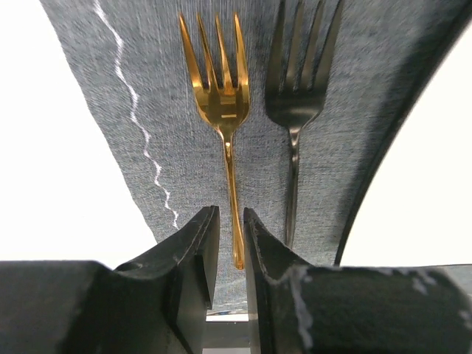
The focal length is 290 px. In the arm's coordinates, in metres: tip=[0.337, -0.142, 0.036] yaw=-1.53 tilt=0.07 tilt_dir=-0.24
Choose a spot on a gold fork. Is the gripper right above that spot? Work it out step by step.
Gold fork: at (223, 107)
Spot straight below the gripper: (230, 178)
Offset right in the image ≈ -0.002 m
Offset up in the image ≈ 0.049 m
Image right, in the arm's axes = (cos(yaw), sin(yaw)) = (cos(-1.53), sin(-1.53)) = (0.041, -0.999)
Image up, in the arm's axes = (-sin(yaw), cos(yaw)) = (0.999, 0.041)
Move = offset right × image right + offset up × image up = -0.002 × (0.041, -0.999) + 0.049 × (0.999, 0.041) = (0.049, 0.004) m
New position = tip + move = (0.337, -0.142) + (0.049, 0.004) = (0.386, -0.138) m
Distance to move = √(0.049² + 0.004²) = 0.049 m
Lined up (within 0.02 m)? 0.049 ≥ 0.02, so no
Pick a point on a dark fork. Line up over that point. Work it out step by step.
Dark fork: at (290, 107)
Spot straight below the gripper: (230, 178)
Offset right in the image ≈ 0.028 m
Offset up in the image ≈ 0.048 m
Image right, in the arm's axes = (cos(yaw), sin(yaw)) = (cos(-1.53), sin(-1.53)) = (0.041, -0.999)
Image up, in the arm's axes = (-sin(yaw), cos(yaw)) = (0.999, 0.041)
Move = offset right × image right + offset up × image up = 0.028 × (0.041, -0.999) + 0.048 × (0.999, 0.041) = (0.049, -0.026) m
New position = tip + move = (0.337, -0.142) + (0.049, -0.026) = (0.386, -0.168) m
Distance to move = √(0.049² + (-0.026)²) = 0.055 m
Lined up to begin with (within 0.02 m)? 0.055 ≥ 0.02, so no
